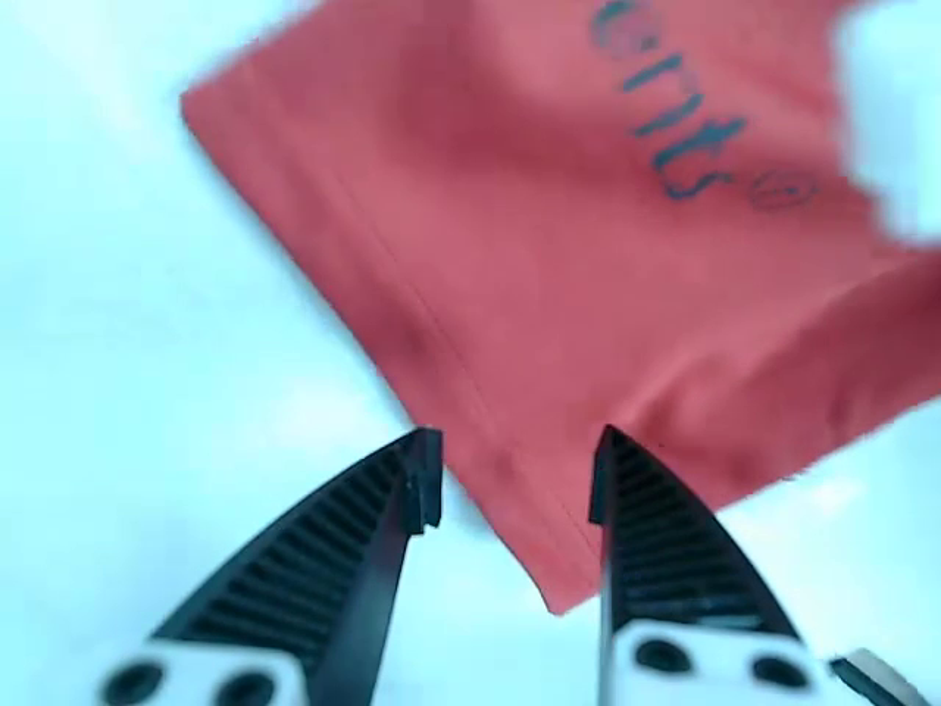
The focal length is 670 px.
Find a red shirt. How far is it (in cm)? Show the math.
Location: (588, 221)
Edge pixels: (366, 352), (834, 81)
Apparent size = sqrt((834 - 366)^2 + (352 - 81)^2) = 541 px
Real size: about 12.1 cm
Distance from the camera = focal length * real size / apparent size = 670 * 12.1 / 541 = 15.0 cm
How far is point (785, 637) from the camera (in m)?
0.08
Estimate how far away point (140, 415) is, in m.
0.17
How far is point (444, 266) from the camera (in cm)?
15.9
